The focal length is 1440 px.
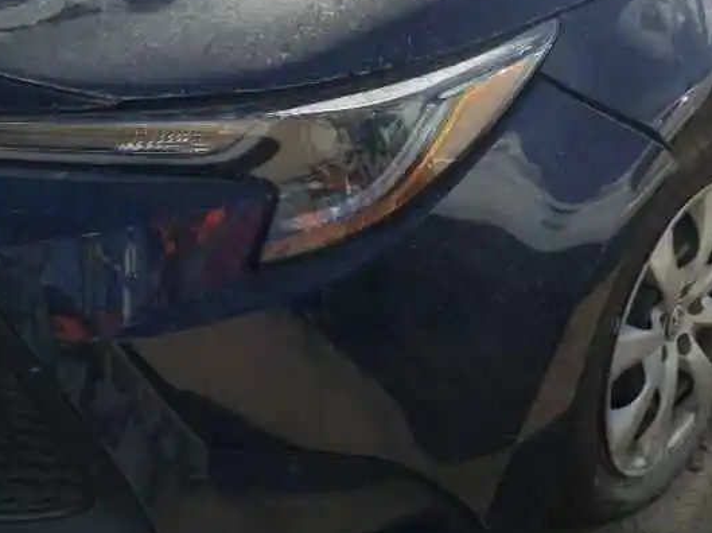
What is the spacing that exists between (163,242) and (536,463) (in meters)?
0.67

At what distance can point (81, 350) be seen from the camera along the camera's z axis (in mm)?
1761

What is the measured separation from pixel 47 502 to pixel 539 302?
70cm

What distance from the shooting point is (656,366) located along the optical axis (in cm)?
240

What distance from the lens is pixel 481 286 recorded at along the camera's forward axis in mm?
1904

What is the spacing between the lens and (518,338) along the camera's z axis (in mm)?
1965

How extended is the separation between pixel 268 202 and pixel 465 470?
1.61 ft

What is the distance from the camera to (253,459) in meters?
1.86

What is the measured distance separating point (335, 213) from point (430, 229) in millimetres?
127

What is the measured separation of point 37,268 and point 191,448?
300mm

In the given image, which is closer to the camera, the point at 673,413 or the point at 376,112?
the point at 376,112

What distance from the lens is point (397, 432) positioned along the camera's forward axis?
6.31ft

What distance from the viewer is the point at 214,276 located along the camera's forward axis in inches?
69.7

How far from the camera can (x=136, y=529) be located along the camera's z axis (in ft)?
6.07

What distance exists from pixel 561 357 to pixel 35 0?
0.87 m

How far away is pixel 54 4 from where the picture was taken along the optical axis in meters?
1.89

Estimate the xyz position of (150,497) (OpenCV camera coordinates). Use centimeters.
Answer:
(-26, 29, 183)

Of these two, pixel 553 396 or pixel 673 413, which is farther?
pixel 673 413

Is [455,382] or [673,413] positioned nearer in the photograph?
[455,382]

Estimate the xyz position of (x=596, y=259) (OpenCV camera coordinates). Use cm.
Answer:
(34, -1, 202)

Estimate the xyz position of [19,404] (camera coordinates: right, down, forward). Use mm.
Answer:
(-422, 172, 1828)
